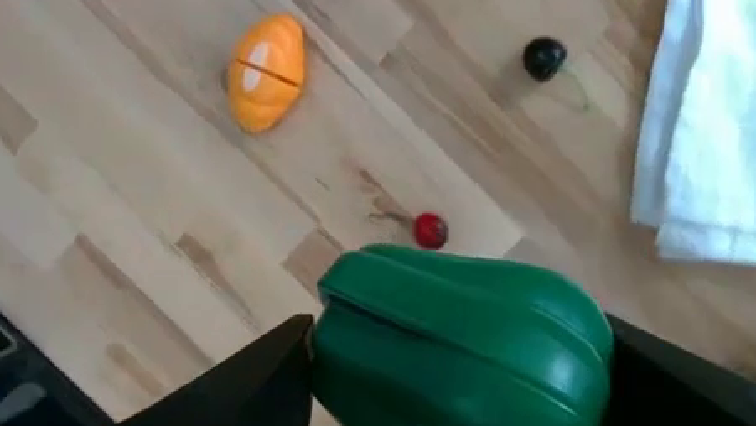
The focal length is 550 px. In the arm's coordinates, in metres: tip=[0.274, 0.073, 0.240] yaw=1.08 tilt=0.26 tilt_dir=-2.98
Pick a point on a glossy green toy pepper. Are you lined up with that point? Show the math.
Glossy green toy pepper: at (465, 341)
Spot straight below the gripper: (458, 337)
Offset right in the picture ≈ 0.002 m
Offset up in the picture ≈ 0.008 m
Picture right, in the arm's axes = (cos(yaw), sin(yaw)) = (cos(1.08), sin(1.08)) = (0.471, 0.882)
Picture up, in the arm's axes = (-sin(yaw), cos(yaw)) = (-0.882, 0.471)
Move = offset right × picture right + offset up × picture up = 0.002 × (0.471, 0.882) + 0.008 × (-0.882, 0.471) = (-0.006, 0.006) m
Goal = tip + move = (0.274, 0.073) + (-0.006, 0.006) = (0.268, 0.079) m
Length of the move = √((-0.006)² + 0.006²) = 0.008 m
Lined up (within 0.02 m)? 0.008 < 0.02, so yes
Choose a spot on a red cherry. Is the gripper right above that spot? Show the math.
Red cherry: at (431, 227)
Spot straight below the gripper: (458, 337)
Offset right in the picture ≈ -0.033 m
Offset up in the picture ≈ -0.006 m, after correcting for the viewing angle (in raw pixels, the point is above the landing spot)
Picture right, in the arm's axes = (cos(yaw), sin(yaw)) = (cos(1.08), sin(1.08)) = (0.471, 0.882)
Picture up, in the arm's axes = (-sin(yaw), cos(yaw)) = (-0.882, 0.471)
Move = offset right × picture right + offset up × picture up = -0.033 × (0.471, 0.882) + (-0.006) × (-0.882, 0.471) = (-0.010, -0.032) m
Goal = tip + move = (0.274, 0.073) + (-0.010, -0.032) = (0.264, 0.041) m
Length of the move = √((-0.010)² + (-0.032)²) = 0.034 m
Lined up (within 0.02 m)? 0.034 ≥ 0.02, so no
